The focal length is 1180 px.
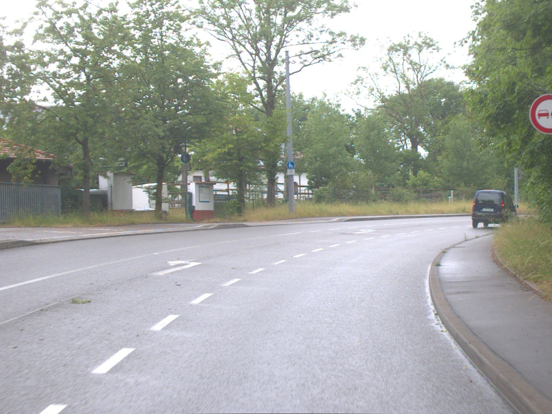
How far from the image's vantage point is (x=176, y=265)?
22278 mm

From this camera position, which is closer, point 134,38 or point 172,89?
point 134,38

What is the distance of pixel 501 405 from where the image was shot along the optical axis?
8.61m

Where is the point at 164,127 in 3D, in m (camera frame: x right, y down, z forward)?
(-4.01, -2.87, 42.65)

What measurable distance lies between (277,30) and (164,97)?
1557cm

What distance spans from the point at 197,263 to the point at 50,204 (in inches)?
861

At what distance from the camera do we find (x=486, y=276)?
20250 mm

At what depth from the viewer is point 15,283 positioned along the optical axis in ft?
57.6

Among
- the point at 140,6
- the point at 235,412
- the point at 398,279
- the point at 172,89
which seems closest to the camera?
the point at 235,412

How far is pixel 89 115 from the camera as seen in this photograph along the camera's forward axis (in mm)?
39750

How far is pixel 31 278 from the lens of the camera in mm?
18250

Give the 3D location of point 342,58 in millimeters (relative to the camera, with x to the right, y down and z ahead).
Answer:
(4001, -8826, 70694)

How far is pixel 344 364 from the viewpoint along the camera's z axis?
10.5 m

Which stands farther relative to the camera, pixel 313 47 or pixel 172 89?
pixel 313 47

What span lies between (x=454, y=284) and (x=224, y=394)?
10.4 metres

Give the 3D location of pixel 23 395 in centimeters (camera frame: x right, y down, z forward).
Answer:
(-186, 138, 871)

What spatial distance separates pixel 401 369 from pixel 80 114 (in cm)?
3062

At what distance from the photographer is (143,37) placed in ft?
138

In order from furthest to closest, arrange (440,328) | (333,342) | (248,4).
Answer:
(248,4), (440,328), (333,342)

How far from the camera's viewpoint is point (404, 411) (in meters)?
8.42

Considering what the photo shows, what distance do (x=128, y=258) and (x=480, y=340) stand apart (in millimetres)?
13176

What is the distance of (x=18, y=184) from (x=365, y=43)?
32.5 meters

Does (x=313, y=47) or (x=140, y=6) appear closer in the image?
(x=140, y=6)
